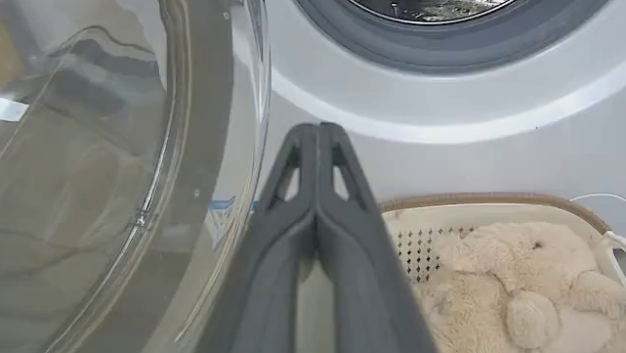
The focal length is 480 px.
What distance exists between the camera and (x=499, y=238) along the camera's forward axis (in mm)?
533

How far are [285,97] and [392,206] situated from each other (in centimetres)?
18.5

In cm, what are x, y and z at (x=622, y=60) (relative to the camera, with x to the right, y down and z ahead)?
(31.1, -11.5, 45.5)

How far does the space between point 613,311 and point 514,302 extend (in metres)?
0.09

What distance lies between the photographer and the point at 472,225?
0.58 metres

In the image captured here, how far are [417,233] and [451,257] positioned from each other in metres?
0.06

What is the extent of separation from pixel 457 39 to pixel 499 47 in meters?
0.04

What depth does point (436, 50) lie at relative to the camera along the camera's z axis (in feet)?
1.54

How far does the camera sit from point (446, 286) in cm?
55.1

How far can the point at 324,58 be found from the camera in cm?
47.8

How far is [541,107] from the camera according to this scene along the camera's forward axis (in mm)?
500

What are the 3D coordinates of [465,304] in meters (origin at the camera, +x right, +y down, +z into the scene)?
(0.161, 0.135, 0.524)

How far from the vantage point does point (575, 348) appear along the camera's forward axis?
48.3cm

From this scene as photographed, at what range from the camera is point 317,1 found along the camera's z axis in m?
0.43

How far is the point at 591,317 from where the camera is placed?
0.48 m

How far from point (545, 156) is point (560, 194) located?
0.07m

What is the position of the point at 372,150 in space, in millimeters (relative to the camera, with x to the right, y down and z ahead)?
(67, -29, 539)

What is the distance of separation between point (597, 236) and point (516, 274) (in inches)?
4.15
